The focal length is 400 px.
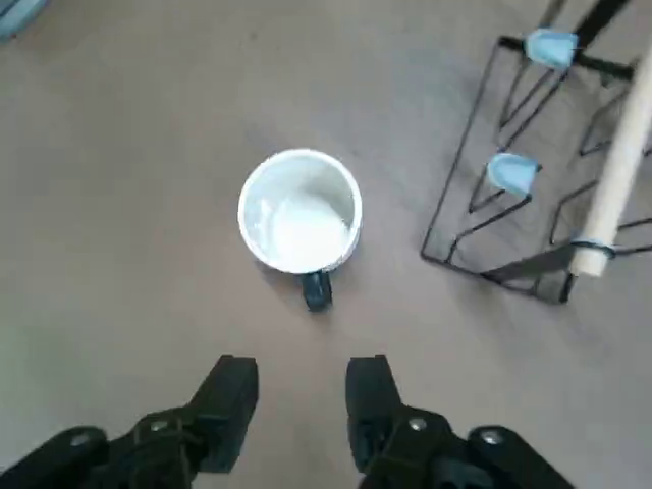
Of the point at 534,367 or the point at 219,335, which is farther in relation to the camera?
the point at 219,335

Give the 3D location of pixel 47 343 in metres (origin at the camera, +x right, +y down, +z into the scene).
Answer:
(-0.289, 0.098, 0.400)

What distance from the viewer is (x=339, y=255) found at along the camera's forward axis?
0.957 feet

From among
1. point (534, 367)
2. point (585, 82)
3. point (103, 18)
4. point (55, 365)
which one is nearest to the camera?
point (534, 367)

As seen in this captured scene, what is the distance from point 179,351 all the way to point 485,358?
287 millimetres

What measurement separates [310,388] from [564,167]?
31.2 cm

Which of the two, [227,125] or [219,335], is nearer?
[219,335]

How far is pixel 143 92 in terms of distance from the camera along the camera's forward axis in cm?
42.4

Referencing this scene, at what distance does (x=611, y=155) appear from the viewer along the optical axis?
0.193 meters

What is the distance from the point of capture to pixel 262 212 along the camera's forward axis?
340 millimetres

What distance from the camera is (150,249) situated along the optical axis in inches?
15.74

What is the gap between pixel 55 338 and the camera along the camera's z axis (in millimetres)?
400

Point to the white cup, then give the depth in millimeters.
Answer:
(302, 210), 378 millimeters

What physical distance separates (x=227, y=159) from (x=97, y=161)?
14.6 centimetres

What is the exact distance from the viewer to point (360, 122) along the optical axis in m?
0.391

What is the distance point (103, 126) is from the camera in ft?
1.392

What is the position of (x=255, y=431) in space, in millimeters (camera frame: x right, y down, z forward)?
(-69, 170, 365)

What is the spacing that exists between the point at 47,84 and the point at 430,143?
0.427 m
